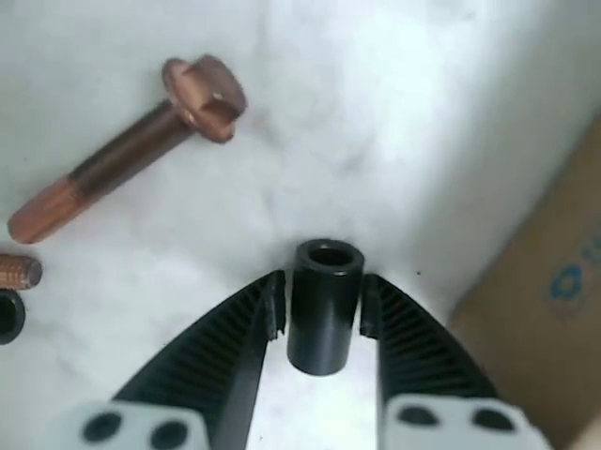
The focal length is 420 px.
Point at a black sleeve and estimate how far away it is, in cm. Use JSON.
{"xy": [324, 298], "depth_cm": 13.0}
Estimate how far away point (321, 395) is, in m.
0.185
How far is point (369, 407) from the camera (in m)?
0.186
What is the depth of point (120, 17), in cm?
12.6
